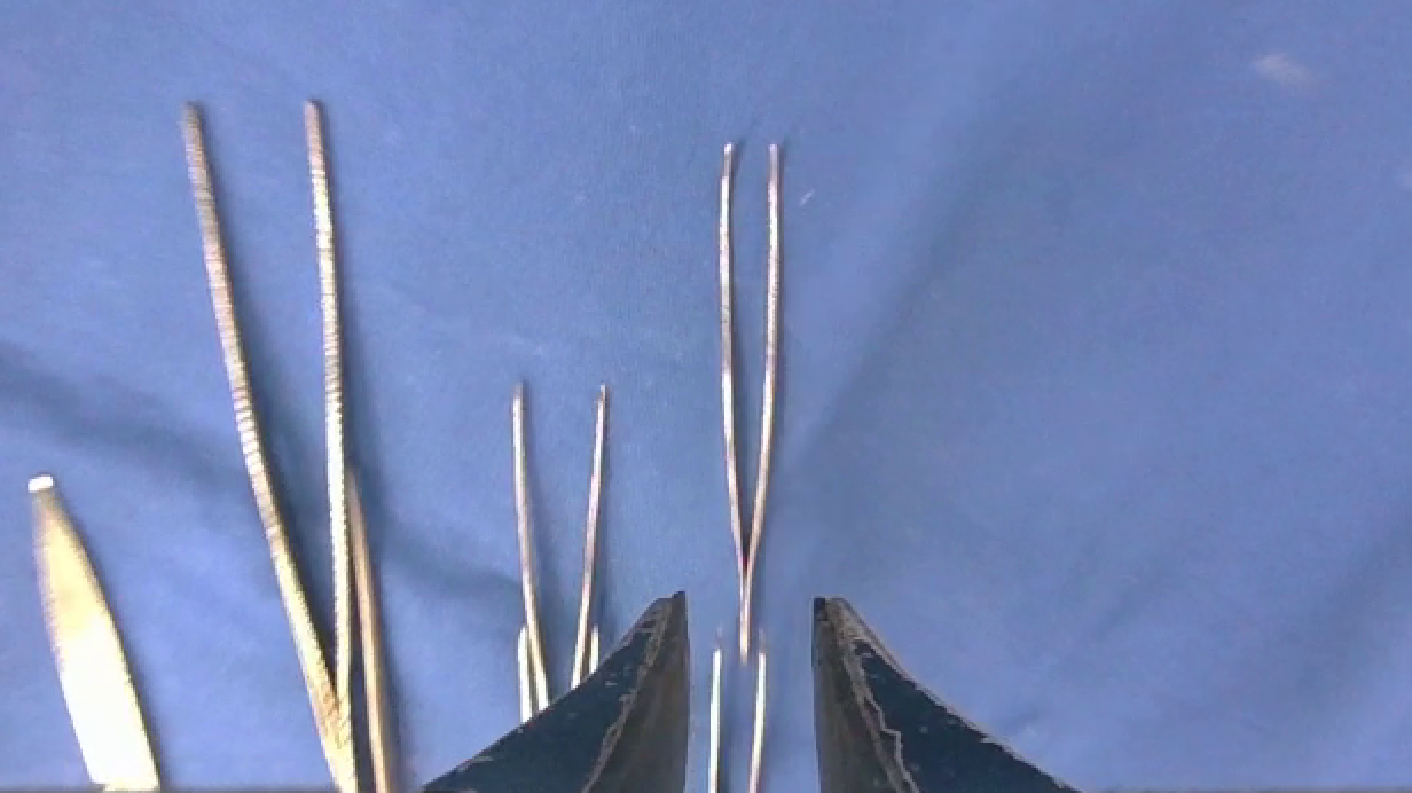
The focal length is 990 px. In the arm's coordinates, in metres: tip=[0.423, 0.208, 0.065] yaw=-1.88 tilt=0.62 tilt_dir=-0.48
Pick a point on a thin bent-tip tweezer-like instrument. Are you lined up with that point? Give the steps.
Thin bent-tip tweezer-like instrument: pixel (95, 672)
Going straight down, the gripper lands at: (722, 520)
Error right in the image ≈ -0.124 m
Error up in the image ≈ -0.028 m
Image right, in the arm's axes = (cos(yaw), sin(yaw)) = (cos(-1.88), sin(-1.88)) = (-0.304, -0.953)
Image up, in the arm's axes = (-sin(yaw), cos(yaw)) = (0.953, -0.304)
Move = error right × image right + error up × image up = -0.124 × (-0.304, -0.953) + (-0.028) × (0.953, -0.304) = (0.011, 0.127) m
Target = tip + move = (0.423, 0.208) + (0.011, 0.127) = (0.434, 0.335) m
Length of the move = √(0.011² + 0.127²) = 0.127 m
Lined up (within 0.02 m)? 0.127 ≥ 0.02, so no
